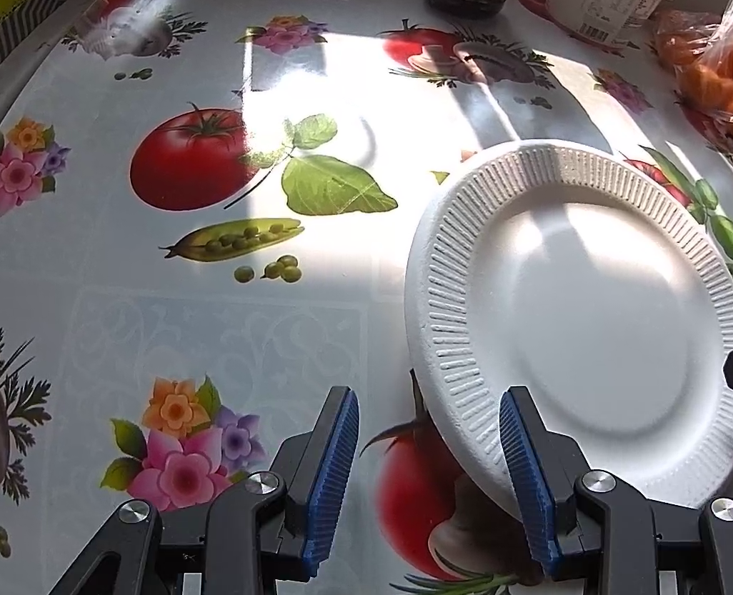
1. Find the distance between pixel x=631, y=112 and the camera.
24.9 cm
2. Could you estimate how much farther pixel x=173, y=158 is from the camera than pixel x=101, y=276?
3.1 cm
3. Pixel x=544, y=405 further away than pixel x=349, y=191?
nope
4. Would pixel x=539, y=189 be more than 8 cm from the camera in this shot?
yep
5. Estimate the distance between the camera and pixel x=433, y=132.
20.9 cm
6. Let me check the distance from pixel x=631, y=112 to pixel x=349, y=191.
21.9 cm
